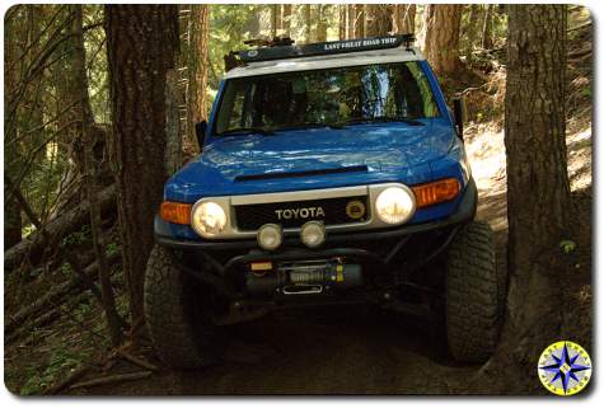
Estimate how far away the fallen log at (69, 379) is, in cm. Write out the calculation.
Endpoints: (45, 395), (91, 365)
Real size ≈ 35.2 cm
Size in pixels = √((91 - 45)² + (395 - 365)²) = 55 px
Focal length ≈ 710 px
Depth = focal length × real size / size in pixels = 710 × 35.2 / 55 = 454.4 cm
